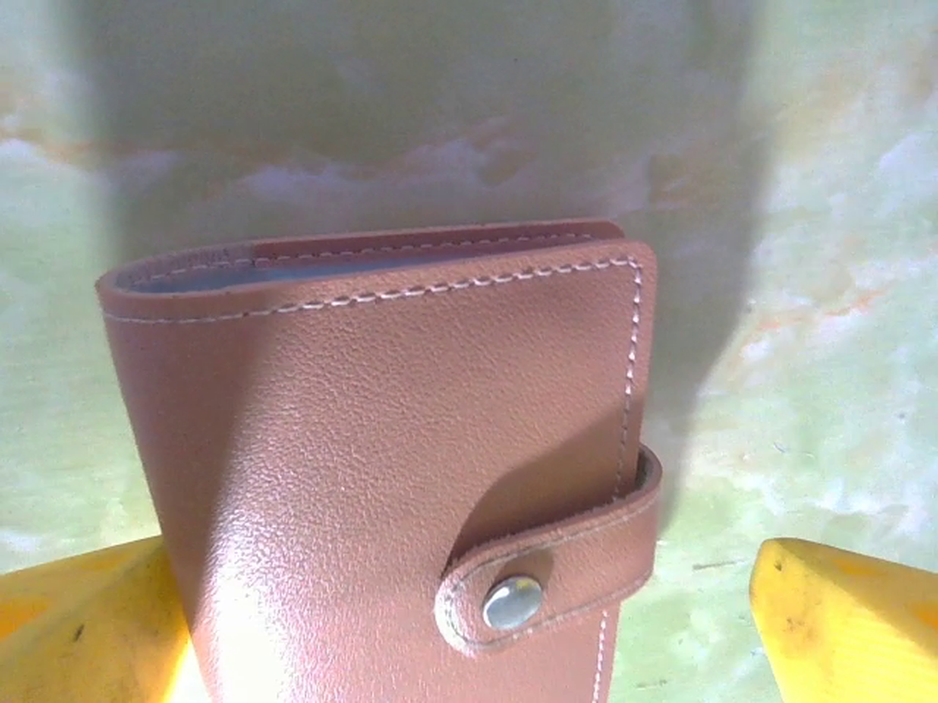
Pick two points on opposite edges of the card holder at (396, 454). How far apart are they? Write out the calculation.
Physical size: about 7.9 cm
Edges: (148, 481), (656, 458)
Size in the image = sqrt((656 - 148)^2 + (481 - 458)^2) = 509 px
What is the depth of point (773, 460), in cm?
12.8
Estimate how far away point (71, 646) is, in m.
0.07
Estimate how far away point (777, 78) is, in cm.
9.5
